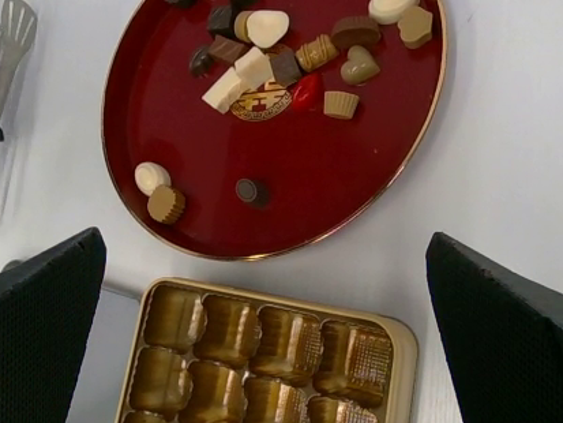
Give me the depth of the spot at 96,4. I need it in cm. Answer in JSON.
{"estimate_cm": 55.5}

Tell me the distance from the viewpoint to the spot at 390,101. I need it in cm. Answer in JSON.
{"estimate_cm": 38.2}

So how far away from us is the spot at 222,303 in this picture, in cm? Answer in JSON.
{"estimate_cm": 35.5}

